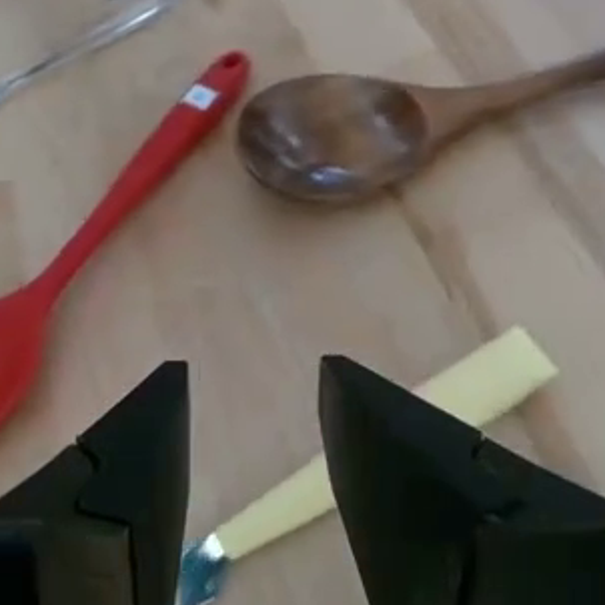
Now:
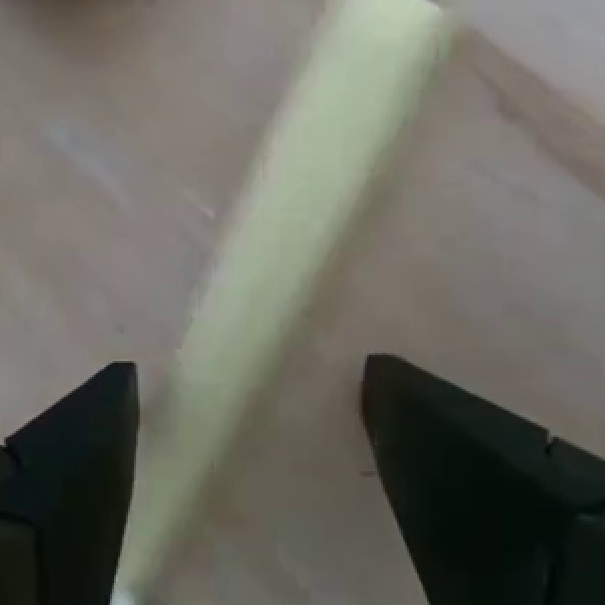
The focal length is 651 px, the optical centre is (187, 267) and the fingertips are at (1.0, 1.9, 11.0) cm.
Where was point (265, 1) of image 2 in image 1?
[397, 266]
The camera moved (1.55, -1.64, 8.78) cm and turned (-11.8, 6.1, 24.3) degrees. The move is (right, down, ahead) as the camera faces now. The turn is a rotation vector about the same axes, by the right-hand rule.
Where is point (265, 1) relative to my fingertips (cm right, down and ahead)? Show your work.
Match in image 1: (397, 266)
Lens distortion: small
Without the rotation = (397, 266) rotated by (11.8, -6.1, -24.3) degrees = (283, 62)
Parallax in y = 62 - 1 = 61 px
Pixels from centre = 62 - 267 = -205 px
Depth = (focal length · move down - pixels from centre · move ahead) / parallax = (651 · (-1.64) - (-205) · 8.78) / 61 = (-1067.64 - (-1799.9)) / 61 = 732.26 / 61 = 12.0 cm
Right of the camera = (x - centre x) · depth / focal length = (265 - 187) · 12.0 / 651 = 1.4 cm
Down from the camera = (y - centre y) · depth / focal length = (1 - 267) · 12.0 / 651 = -4.9 cm
Offset = (right, down, depth) - fingertips = (1.4, -4.9, 12.0) - (1.0, 1.9, 11.0) = (0.4, -6.8, 1.0) cm
Between the fingers? no
